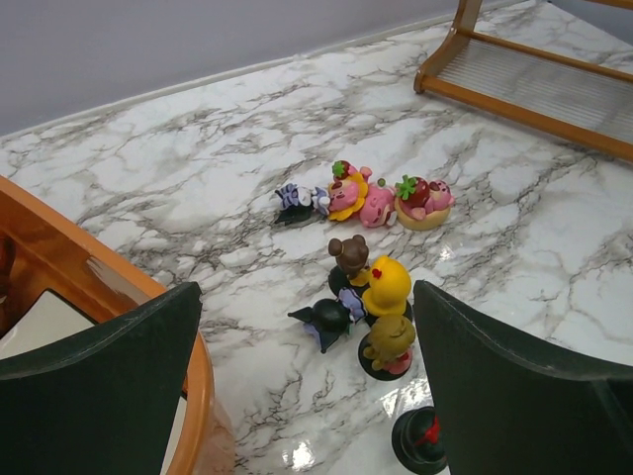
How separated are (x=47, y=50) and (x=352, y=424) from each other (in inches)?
23.54

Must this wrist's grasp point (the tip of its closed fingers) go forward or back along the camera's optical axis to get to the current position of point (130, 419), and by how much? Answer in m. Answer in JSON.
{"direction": "back", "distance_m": 0.054}

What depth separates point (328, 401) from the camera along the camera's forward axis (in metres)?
0.323

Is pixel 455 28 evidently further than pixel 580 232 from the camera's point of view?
Yes

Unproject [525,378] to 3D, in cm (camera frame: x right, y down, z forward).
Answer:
(3.6, 2.4, 6.7)

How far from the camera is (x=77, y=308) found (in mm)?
331

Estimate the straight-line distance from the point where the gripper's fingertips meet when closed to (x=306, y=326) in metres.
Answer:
0.207

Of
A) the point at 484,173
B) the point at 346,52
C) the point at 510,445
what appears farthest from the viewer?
the point at 346,52

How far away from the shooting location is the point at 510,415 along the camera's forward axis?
0.072 m

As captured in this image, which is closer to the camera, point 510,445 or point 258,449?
point 510,445

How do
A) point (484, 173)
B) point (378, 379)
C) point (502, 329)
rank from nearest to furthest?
1. point (502, 329)
2. point (378, 379)
3. point (484, 173)

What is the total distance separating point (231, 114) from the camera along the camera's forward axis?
0.559m

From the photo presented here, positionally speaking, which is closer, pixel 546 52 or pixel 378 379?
pixel 378 379

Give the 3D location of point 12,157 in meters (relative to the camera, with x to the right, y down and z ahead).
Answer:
(-0.416, -0.114, 0.520)

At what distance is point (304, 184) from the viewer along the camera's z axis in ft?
1.543

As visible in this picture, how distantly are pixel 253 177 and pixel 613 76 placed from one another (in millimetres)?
539

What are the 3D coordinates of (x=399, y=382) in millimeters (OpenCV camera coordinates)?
(68, 120, 330)

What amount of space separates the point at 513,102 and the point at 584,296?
305 mm

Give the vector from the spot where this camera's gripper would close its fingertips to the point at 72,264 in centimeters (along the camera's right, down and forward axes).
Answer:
(-16.9, -0.3, 12.5)

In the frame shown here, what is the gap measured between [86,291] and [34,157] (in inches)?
12.46

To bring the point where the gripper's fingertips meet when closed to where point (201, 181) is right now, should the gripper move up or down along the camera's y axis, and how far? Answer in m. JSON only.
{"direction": "up", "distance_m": 0.094}

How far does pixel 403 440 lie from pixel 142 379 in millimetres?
225

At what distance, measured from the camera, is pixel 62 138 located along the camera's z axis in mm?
541

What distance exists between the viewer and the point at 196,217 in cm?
44.5

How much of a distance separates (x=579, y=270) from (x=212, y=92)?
54.1cm

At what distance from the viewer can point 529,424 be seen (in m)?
0.066

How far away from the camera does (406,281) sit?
0.328 m
